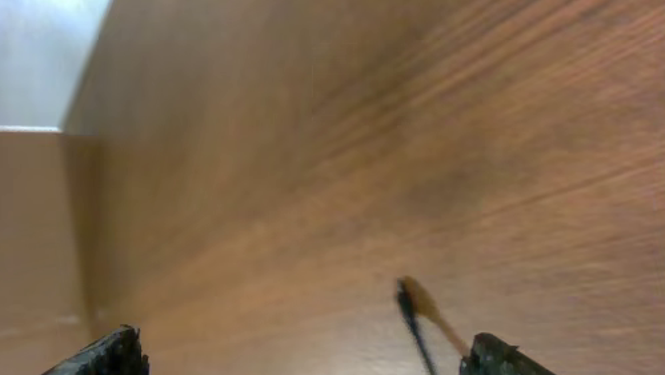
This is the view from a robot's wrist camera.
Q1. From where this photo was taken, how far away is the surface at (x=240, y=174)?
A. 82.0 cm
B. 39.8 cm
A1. B.

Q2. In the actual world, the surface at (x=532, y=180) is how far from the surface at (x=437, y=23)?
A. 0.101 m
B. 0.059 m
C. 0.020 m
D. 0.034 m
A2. A.

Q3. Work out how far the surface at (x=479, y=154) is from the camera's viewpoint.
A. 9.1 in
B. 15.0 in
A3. A.

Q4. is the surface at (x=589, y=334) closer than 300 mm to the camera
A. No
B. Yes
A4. B.

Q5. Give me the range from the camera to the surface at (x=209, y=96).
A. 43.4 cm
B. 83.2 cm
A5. A.

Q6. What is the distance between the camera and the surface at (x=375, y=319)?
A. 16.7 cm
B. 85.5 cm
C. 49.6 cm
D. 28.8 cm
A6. D.

